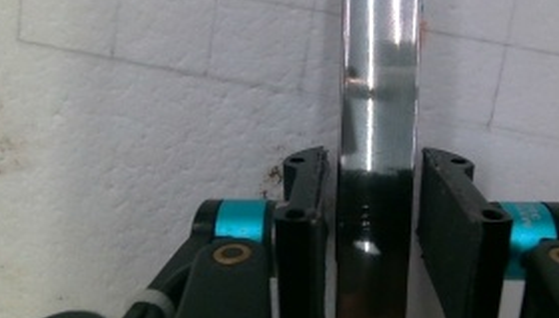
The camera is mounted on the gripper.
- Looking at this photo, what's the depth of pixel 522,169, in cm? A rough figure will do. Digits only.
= 10
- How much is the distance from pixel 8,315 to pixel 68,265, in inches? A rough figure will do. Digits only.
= 1
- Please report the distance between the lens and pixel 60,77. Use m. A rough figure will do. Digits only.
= 0.12
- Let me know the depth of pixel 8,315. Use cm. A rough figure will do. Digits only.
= 13
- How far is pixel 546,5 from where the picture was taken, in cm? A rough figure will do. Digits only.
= 10
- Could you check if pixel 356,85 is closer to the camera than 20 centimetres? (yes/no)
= yes
